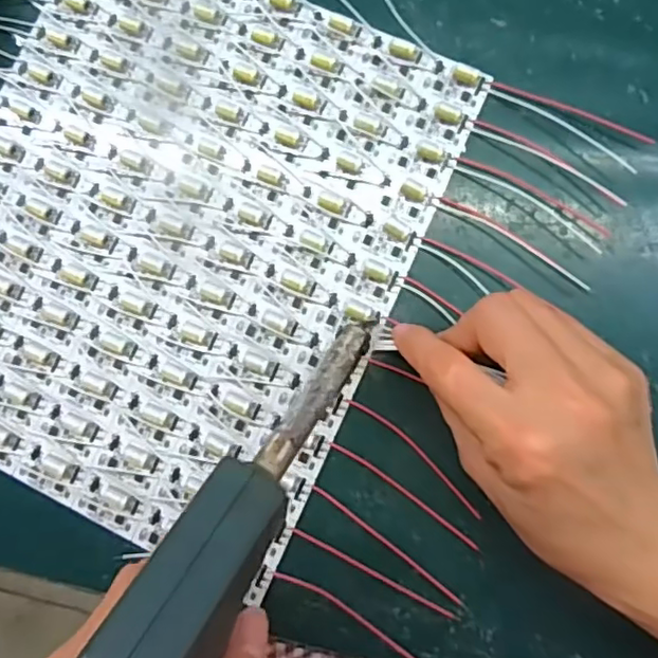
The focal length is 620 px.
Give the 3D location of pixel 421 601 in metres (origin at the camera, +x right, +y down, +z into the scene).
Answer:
(0.040, 0.125, 0.318)

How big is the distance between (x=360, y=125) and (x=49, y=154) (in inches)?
6.63

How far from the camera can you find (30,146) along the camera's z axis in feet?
1.01

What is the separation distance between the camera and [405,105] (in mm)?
316

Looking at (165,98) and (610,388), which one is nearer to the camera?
(610,388)

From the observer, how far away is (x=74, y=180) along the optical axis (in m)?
0.31

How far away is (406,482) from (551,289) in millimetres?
119

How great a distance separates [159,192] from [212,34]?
0.297 ft

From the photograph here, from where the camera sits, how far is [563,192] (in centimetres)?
32.1

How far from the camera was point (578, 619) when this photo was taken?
323 mm

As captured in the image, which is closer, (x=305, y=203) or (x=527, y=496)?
(x=527, y=496)

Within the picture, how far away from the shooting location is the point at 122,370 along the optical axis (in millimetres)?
312

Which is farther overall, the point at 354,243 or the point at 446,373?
the point at 354,243

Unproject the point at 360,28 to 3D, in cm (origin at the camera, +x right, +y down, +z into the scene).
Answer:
(1.6, -16.1, 31.2)

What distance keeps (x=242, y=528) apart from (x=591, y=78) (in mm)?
277

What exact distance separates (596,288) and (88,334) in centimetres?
25.7

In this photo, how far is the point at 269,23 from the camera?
31.0cm

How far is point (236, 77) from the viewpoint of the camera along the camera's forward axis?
30.7 centimetres

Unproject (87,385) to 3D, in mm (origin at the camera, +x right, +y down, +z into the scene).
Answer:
(-126, 28, 312)

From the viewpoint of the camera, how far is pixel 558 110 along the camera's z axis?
32.0cm

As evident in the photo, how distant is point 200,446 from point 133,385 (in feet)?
0.15
